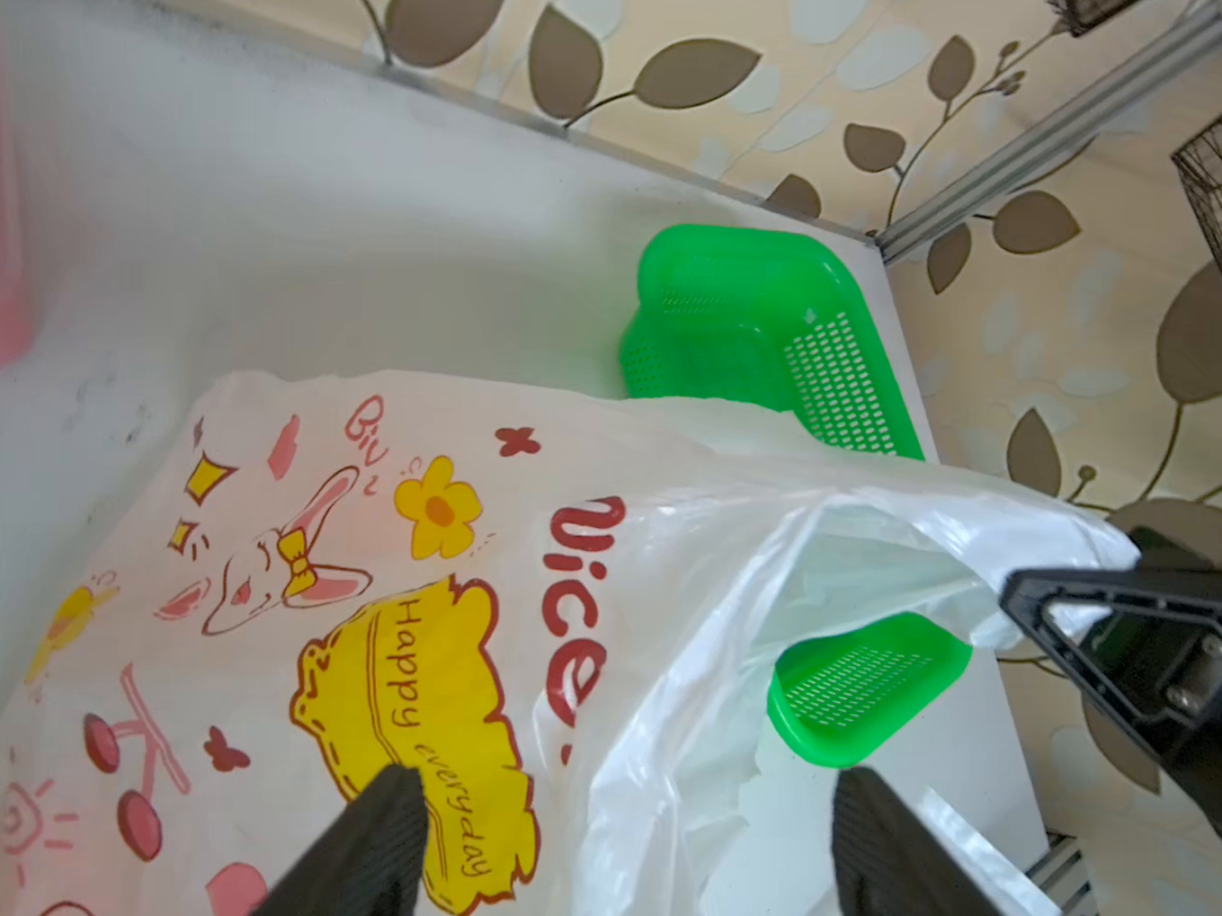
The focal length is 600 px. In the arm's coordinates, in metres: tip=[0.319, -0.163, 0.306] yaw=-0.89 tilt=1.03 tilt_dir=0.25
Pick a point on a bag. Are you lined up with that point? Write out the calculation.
Bag: at (425, 630)
Going straight down, the gripper lands at: (315, 758)
Offset right in the image ≈ -0.003 m
Offset up in the image ≈ 0.038 m
Image right, in the arm's axes = (cos(yaw), sin(yaw)) = (cos(-0.89), sin(-0.89)) = (0.629, -0.777)
Image up, in the arm's axes = (-sin(yaw), cos(yaw)) = (0.777, 0.629)
Move = offset right · image right + offset up · image up = -0.003 · (0.629, -0.777) + 0.038 · (0.777, 0.629) = (0.028, 0.026) m
Target = tip + move = (0.319, -0.163) + (0.028, 0.026) = (0.347, -0.137) m
Length of the move = √(0.028² + 0.026²) = 0.038 m
Lined up (within 0.02 m)? 0.038 ≥ 0.02, so no
